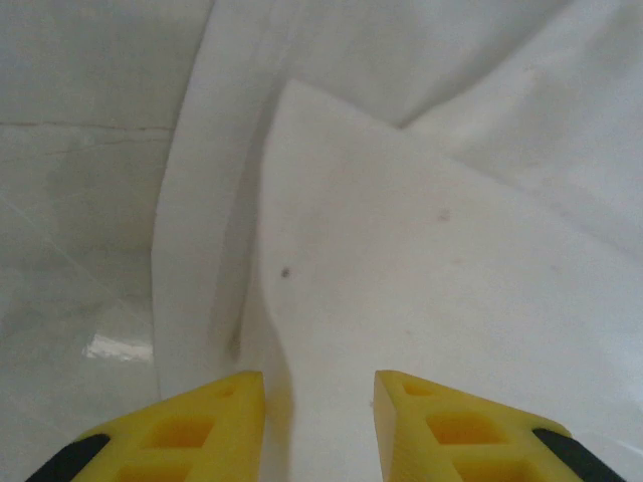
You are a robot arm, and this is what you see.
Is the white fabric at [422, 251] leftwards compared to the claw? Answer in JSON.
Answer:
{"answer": false}
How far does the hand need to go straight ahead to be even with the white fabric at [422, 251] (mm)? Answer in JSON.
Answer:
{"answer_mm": 49}
